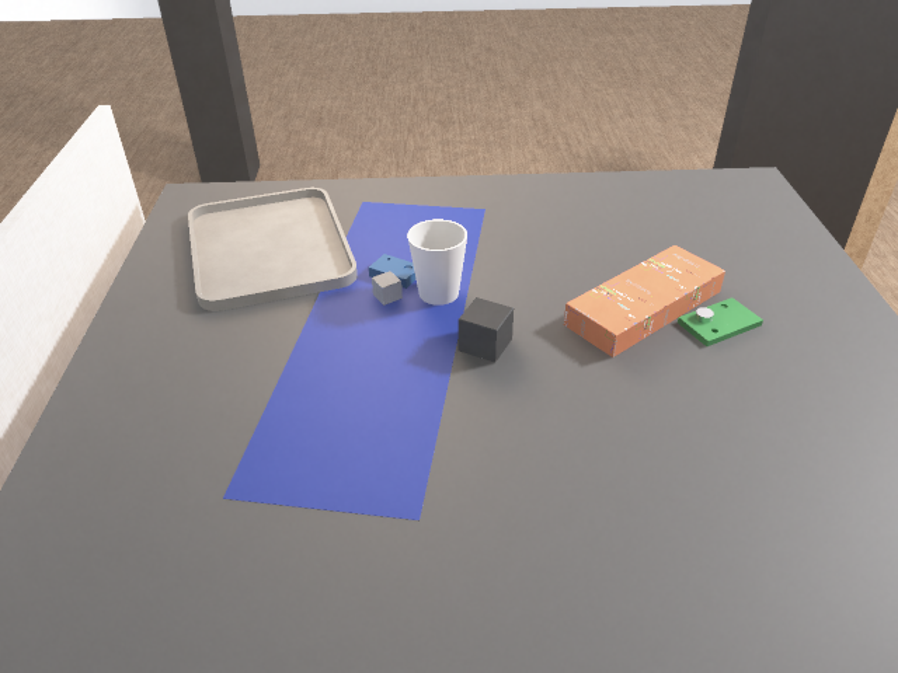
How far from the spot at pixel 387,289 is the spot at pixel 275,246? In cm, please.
26
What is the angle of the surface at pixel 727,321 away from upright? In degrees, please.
90
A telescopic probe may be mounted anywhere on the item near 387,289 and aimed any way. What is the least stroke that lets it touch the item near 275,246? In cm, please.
5
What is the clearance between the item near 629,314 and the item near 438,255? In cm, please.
16
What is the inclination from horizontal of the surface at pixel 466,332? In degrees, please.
90
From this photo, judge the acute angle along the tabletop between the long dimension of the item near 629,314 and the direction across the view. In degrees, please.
39
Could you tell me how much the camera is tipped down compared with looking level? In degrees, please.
39
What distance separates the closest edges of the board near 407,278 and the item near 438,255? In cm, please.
2
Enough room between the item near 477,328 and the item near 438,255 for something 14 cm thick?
no
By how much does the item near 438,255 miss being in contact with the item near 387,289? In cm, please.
2
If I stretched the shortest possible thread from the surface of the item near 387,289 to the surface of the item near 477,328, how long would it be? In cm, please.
13
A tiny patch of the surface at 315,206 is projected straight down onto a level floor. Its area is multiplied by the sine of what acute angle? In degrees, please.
90
